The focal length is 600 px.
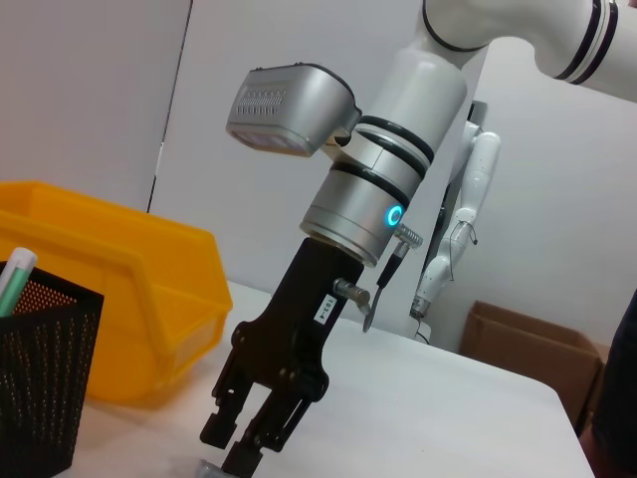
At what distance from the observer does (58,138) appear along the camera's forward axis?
2.144 ft

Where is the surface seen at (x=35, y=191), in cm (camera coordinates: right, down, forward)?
(-26.0, -4.7, 57.5)

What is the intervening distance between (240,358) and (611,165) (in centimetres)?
263.3

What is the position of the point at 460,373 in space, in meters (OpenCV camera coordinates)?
(0.178, 0.159, 0.732)

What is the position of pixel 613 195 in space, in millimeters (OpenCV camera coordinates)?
(1299, -199, 2638)

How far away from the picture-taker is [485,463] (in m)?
0.518

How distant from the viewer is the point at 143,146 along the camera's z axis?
0.846 m

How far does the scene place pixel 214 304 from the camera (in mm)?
553

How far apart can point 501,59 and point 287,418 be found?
8.433 ft

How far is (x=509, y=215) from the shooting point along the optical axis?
2.732 metres

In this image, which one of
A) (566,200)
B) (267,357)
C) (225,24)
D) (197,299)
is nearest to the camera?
(267,357)

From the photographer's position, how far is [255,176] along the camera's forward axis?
868mm

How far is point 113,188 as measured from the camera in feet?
2.630

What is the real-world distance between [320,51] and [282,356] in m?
0.564

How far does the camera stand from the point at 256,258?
88.6 cm

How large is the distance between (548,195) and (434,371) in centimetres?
219.5

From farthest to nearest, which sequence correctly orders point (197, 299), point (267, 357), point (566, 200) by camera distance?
point (566, 200) → point (197, 299) → point (267, 357)

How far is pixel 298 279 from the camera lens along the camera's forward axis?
14.59 inches

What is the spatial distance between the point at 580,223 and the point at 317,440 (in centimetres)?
250.7

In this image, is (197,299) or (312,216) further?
(197,299)

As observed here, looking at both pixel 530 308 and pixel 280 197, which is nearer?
pixel 280 197

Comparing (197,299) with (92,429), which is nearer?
(92,429)

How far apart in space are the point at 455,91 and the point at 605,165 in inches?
99.20
